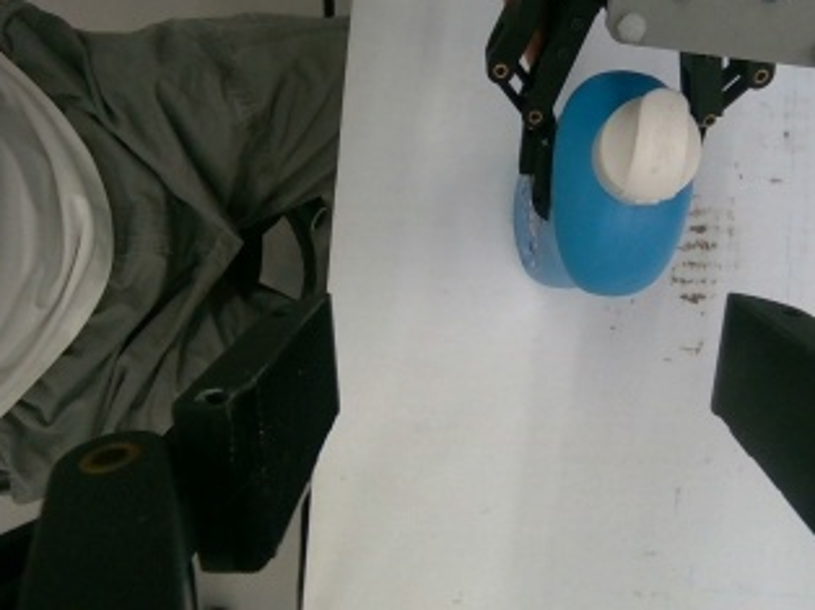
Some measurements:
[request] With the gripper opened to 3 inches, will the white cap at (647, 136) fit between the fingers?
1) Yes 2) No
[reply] 1)
